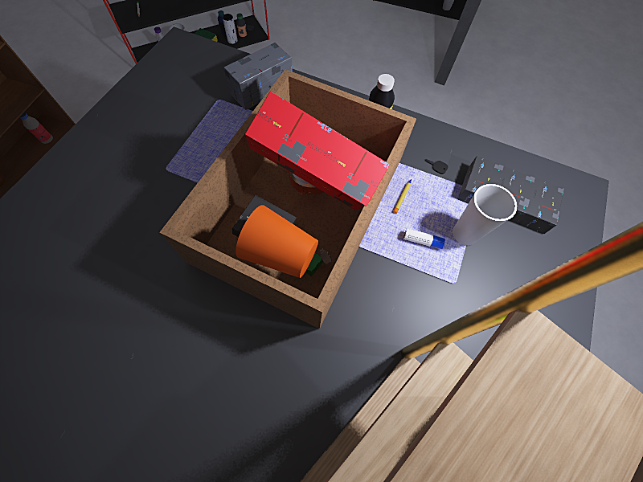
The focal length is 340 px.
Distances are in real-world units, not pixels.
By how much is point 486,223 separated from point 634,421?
1.169 ft

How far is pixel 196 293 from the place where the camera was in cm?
58.1

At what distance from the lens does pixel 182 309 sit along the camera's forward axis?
0.569 metres

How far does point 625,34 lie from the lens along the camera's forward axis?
2.039m

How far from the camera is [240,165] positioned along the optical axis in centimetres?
61.0

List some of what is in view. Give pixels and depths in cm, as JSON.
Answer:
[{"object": "battery", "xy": [423, 238], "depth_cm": 61.4}, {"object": "box", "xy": [256, 74], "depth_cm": 69.9}, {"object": "cup", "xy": [480, 222], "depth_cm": 54.9}, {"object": "pen", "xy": [402, 198], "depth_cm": 66.1}]

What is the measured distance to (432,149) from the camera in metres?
0.727

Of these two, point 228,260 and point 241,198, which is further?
point 241,198

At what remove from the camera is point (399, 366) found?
53.3 cm

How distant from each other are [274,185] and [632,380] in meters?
1.448

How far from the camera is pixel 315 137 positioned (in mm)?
513

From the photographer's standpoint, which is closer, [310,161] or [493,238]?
[310,161]

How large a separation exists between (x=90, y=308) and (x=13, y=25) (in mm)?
2258

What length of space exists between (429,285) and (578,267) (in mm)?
419

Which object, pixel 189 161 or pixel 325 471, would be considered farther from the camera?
pixel 189 161

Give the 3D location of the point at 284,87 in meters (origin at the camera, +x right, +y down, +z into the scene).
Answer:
(-0.069, -0.285, 0.639)

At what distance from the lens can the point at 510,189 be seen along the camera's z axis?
0.644m

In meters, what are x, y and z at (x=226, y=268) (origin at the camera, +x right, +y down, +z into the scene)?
(-0.138, 0.040, 0.497)
